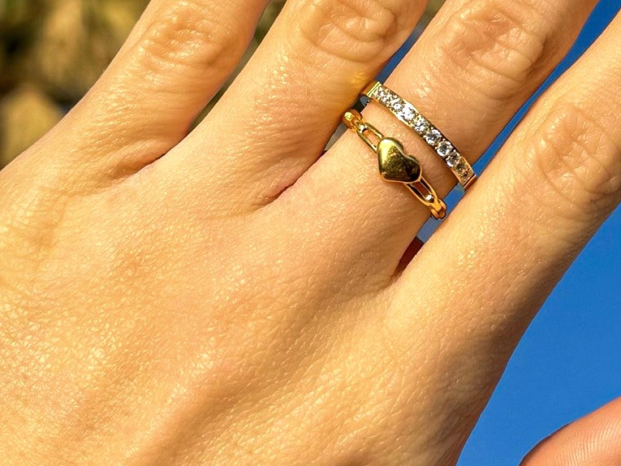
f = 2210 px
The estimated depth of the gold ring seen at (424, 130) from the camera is 28.5 centimetres.
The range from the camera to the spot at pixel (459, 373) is 27.2 centimetres.
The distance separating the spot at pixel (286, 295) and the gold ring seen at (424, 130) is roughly 2.9 centimetres.
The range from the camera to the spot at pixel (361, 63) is 28.5 centimetres.
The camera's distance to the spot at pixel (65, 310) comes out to 26.9 centimetres.
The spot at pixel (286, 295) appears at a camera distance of 27.2 centimetres.
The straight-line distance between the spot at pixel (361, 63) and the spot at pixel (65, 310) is 4.9 centimetres.
